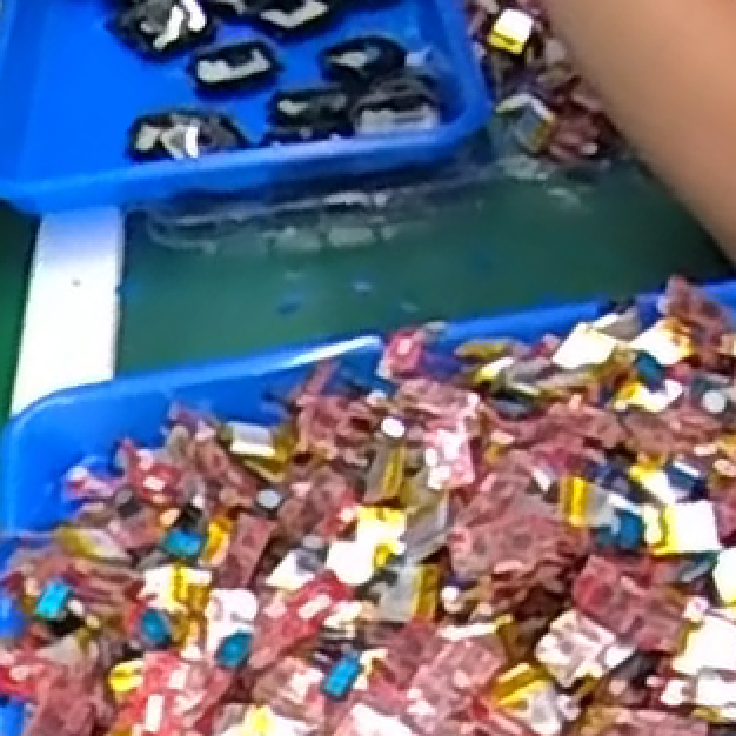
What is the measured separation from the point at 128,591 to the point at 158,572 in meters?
0.01

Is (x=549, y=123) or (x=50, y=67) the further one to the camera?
(x=50, y=67)

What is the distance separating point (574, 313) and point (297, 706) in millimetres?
212

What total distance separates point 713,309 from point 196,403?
0.679ft

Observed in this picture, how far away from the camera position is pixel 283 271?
0.76 metres

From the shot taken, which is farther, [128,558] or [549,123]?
[549,123]

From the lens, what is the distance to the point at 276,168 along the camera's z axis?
2.473 ft

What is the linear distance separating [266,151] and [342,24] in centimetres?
13.7

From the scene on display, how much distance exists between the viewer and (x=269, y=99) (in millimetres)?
812

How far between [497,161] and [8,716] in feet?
1.26

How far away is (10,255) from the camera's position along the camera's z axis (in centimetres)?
76.6

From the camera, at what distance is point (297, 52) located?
2.812ft

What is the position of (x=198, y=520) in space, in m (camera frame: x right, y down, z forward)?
(-0.059, 0.054, 0.560)

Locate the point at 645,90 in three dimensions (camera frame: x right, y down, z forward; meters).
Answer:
(0.115, -0.115, 0.672)

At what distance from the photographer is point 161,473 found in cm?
57.4

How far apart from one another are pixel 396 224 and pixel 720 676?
1.129ft

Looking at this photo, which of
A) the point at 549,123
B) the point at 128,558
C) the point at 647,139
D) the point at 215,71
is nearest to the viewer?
the point at 128,558

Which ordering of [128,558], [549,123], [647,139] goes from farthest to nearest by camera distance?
[549,123] → [647,139] → [128,558]

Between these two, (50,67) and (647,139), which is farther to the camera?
(50,67)

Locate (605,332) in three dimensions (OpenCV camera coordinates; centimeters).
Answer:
(9.1, -1.3, 61.6)

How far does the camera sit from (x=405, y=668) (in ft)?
1.59

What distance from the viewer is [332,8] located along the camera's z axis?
892 millimetres

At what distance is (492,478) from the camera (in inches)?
20.33
